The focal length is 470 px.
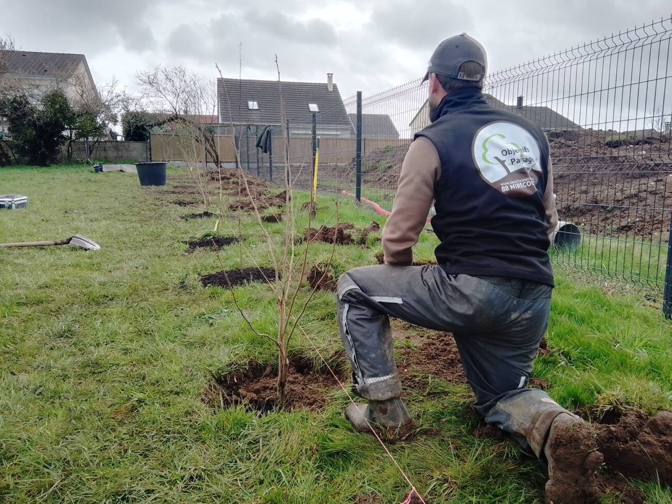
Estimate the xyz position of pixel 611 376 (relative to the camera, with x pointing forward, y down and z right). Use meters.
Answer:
(2.43, 0.64, 1.43)

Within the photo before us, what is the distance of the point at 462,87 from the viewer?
6.93ft

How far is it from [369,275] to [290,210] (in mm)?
719

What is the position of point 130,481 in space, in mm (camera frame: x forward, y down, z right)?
(1851, 906, -811)

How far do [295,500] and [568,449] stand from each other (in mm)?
984

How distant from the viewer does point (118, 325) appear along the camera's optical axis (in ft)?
11.2

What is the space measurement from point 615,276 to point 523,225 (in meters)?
2.81

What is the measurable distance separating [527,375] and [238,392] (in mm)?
1525

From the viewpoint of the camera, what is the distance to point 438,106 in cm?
220

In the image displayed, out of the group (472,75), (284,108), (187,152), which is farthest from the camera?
(187,152)

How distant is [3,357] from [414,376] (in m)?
2.52

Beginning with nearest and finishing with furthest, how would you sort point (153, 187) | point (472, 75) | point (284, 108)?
point (472, 75), point (284, 108), point (153, 187)

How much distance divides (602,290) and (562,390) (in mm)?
2033

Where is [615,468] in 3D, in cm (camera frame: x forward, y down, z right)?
(183, 85, 109)

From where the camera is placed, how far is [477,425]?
2180mm

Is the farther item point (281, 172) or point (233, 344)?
point (281, 172)

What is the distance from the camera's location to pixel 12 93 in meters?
20.6

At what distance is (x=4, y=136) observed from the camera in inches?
871

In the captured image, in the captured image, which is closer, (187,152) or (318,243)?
(318,243)

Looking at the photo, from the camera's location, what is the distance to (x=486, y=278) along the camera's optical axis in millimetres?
1875

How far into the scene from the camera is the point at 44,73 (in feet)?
102

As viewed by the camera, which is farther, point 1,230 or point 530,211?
point 1,230

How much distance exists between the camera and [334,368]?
290 cm
